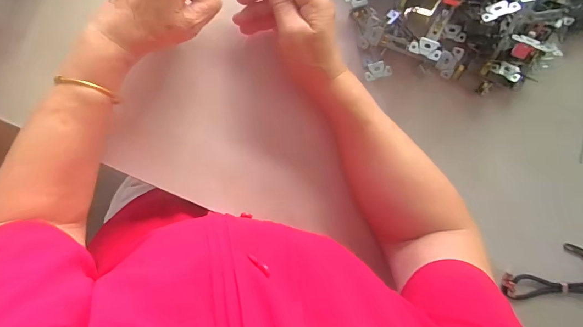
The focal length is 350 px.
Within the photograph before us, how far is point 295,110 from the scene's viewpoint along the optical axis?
16.28 inches

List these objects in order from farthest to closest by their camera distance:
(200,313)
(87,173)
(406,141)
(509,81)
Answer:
(509,81)
(406,141)
(87,173)
(200,313)

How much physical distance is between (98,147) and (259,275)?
0.22 meters

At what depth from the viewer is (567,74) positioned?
0.55 m

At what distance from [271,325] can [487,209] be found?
1.418 ft

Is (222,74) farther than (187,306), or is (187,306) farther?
(222,74)

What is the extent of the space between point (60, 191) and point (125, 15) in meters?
0.18

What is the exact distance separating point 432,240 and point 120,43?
1.217ft

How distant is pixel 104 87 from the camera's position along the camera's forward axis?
1.045ft

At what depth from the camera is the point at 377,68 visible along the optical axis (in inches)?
16.57

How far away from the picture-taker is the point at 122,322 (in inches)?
8.29

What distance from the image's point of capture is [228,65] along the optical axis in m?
0.40

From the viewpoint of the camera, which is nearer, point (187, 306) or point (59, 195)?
point (187, 306)

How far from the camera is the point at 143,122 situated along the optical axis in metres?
0.40

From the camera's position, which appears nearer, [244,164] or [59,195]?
[59,195]

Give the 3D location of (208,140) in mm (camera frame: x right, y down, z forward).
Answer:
(-104, -29, 419)

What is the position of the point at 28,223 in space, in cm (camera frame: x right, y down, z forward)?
(-23.8, 5.4, 29.3)

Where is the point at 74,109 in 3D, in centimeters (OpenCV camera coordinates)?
(-20.2, -5.1, 30.4)

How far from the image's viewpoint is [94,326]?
0.669 ft

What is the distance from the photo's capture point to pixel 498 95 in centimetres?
47.2

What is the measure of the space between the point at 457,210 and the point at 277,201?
0.651 ft

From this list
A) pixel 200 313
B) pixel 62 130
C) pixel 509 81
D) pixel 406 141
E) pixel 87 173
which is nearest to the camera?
pixel 200 313

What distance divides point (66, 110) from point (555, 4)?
0.56m
